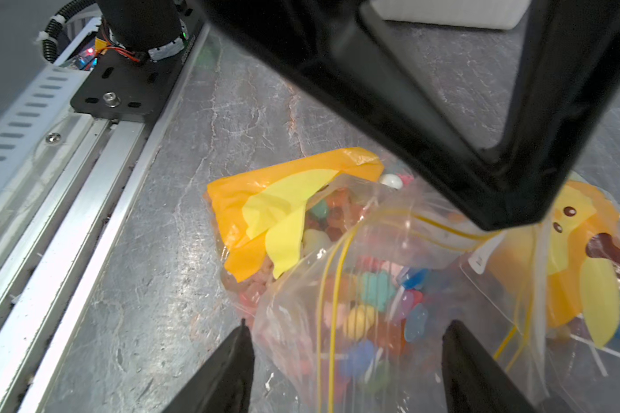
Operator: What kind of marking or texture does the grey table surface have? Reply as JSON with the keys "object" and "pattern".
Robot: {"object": "grey table surface", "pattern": "cracked, vein-like lines"}
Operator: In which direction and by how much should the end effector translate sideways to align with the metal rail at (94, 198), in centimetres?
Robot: Left by 18.9 cm
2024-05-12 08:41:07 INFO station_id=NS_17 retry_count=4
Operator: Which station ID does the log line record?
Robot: NS_17
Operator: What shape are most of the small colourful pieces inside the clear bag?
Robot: Rounded
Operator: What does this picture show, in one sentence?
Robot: A black robot gripper is positioned over an open clear plastic bag holding colourful candy-like pieces on a grey tabletop, with a metal frame on the left.
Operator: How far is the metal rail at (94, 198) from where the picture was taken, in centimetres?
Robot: Approximately 22.2 cm
